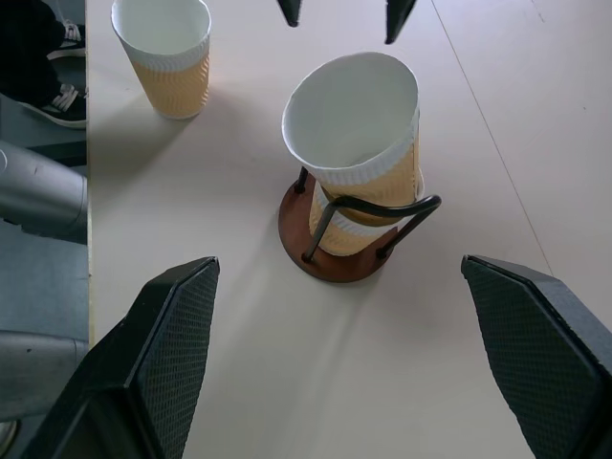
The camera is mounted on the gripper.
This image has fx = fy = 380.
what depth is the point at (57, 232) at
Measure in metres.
Around 0.528 m
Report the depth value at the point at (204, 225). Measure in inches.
Around 12.7 in
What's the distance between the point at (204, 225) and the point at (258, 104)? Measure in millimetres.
Around 138 mm
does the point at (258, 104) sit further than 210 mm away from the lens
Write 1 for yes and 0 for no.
1
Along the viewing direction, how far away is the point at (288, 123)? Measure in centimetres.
Around 21.7 cm
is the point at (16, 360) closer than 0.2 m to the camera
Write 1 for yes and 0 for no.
0
